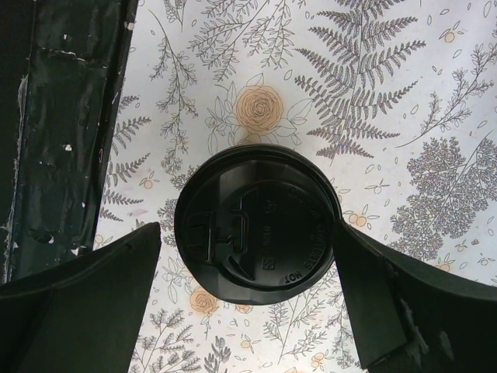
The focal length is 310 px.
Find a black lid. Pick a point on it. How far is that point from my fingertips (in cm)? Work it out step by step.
Where the fingertips would meet: at (245, 229), depth ≈ 14.9 cm
Black lid: at (258, 210), depth ≈ 14.8 cm
Forward = object depth - fingertip depth = 14.8 - 14.9 = -0.1 cm
Right of the fingertips ≈ 0.6 cm
Down from the fingertips ≈ -0.9 cm
Distance = √(forward² + right² + down²) = √((-0.1)² + 0.6² + (-0.9)²) = 1.1 cm
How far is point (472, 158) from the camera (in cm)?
26.1
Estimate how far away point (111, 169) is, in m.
0.27
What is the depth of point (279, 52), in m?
0.24
